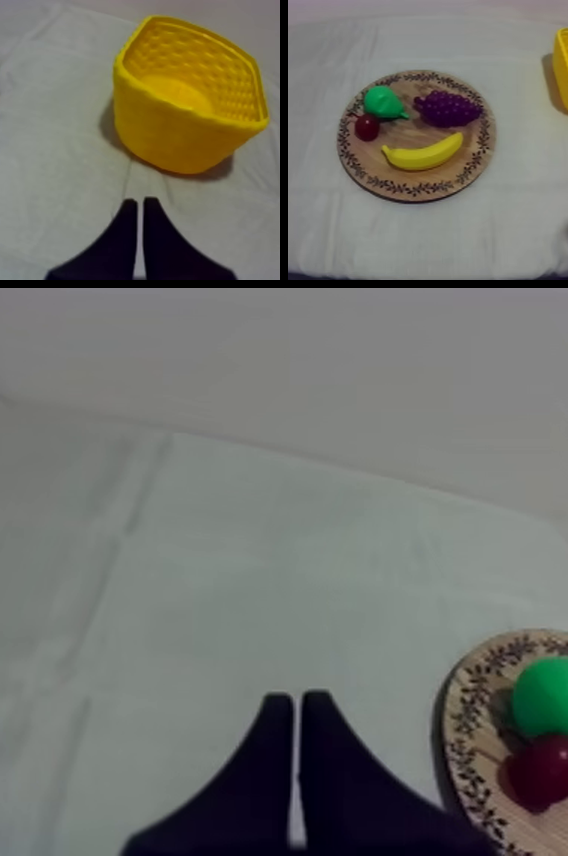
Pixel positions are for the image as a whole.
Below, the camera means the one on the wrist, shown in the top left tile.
How wide should I open the fingers to get around the yellow basket @ (176, 138)?

Looks like 16.1 cm.

